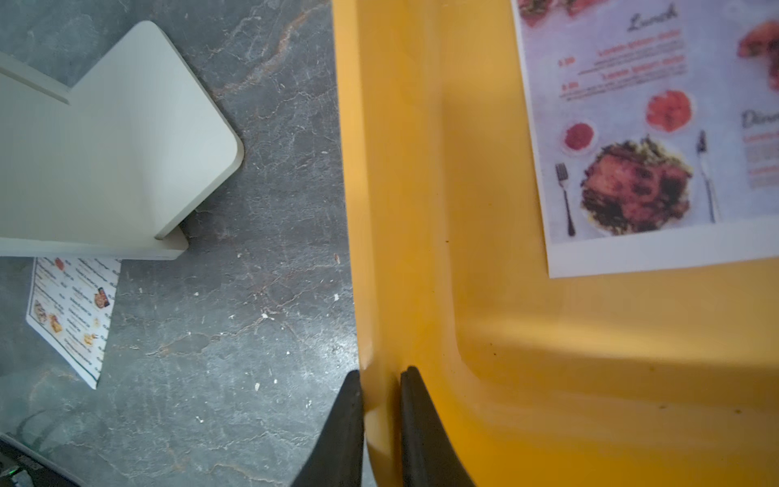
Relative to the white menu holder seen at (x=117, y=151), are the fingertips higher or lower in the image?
The fingertips are lower in the image.
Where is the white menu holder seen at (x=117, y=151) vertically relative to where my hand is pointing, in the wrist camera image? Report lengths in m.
Nudge it 0.045 meters up.
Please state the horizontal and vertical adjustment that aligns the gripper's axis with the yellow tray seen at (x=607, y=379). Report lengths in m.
Shift 0.109 meters right and 0.030 meters down.
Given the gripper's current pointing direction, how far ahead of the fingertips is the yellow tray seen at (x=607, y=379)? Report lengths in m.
Approximately 0.028 meters.
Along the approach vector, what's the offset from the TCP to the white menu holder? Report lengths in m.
Around 0.168 meters forward.
